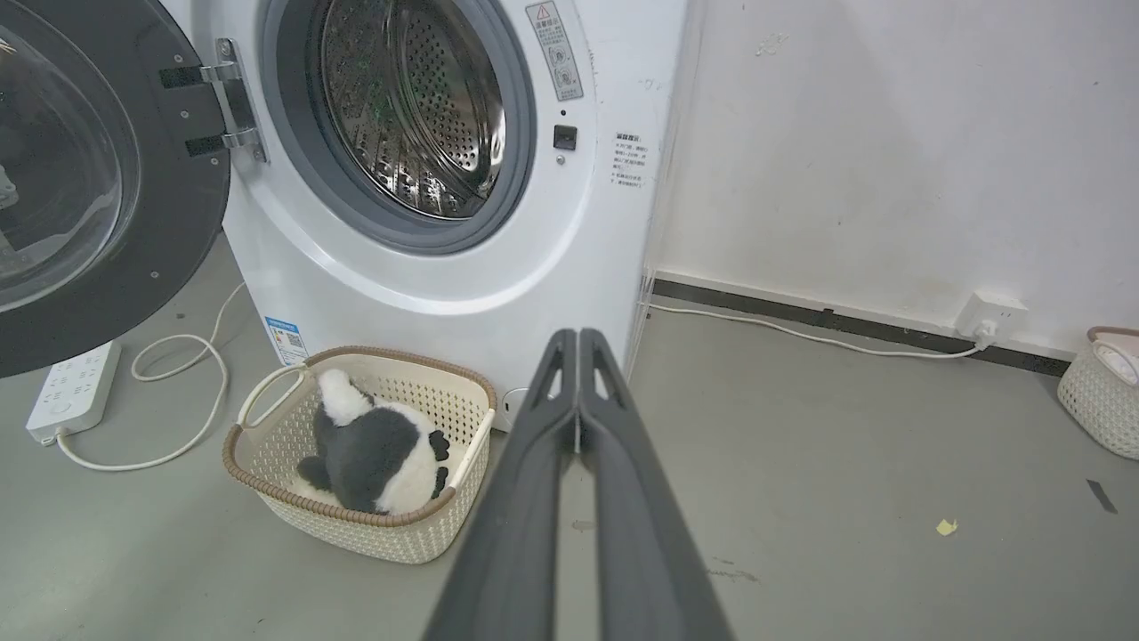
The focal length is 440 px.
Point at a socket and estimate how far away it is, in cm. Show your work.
Position in the image: (994, 308)
Opposite edges: (962, 310), (1019, 325)
Size in pixels = √((1019 − 962)² + (325 − 310)²) = 59 px
Physical size ≈ 10.8 cm
Depth = focal length × physical size ÷ size in pixels = 440 × 10.8 ÷ 59 = 80.5 cm
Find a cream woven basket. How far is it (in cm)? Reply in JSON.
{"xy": [440, 388], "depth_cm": 63.5}
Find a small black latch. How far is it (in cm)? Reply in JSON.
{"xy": [563, 132], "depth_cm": 41.8}
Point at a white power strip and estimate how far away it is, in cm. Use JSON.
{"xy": [76, 381], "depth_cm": 72.8}
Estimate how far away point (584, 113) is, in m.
0.403
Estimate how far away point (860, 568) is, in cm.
56.1
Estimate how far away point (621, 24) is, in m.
0.342
